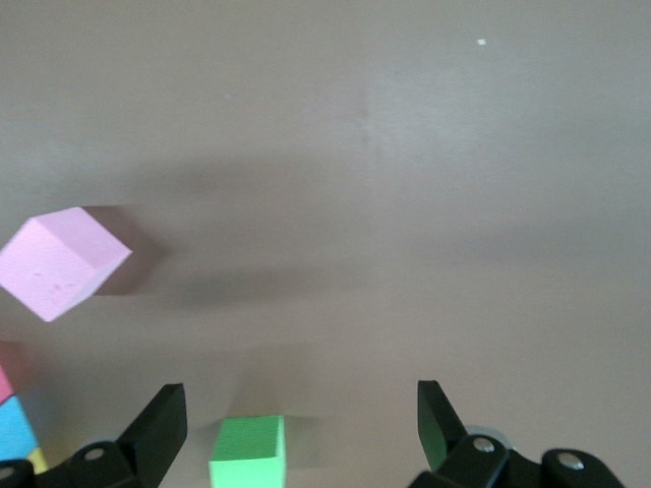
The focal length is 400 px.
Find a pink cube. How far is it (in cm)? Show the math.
Position in the image: (62, 254)
Endpoints: (22, 301), (94, 219)
Size in pixels = √((94 − 22)² + (301 − 219)²) = 109 px
Actual size ≈ 8.4 cm
Depth = focal length × actual size / size in pixels = 400 × 8.4 / 109 = 30.8 cm
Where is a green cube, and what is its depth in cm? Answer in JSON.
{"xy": [247, 460], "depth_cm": 34.7}
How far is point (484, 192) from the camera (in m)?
0.36
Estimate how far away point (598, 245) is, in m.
0.38
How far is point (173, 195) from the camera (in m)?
0.35
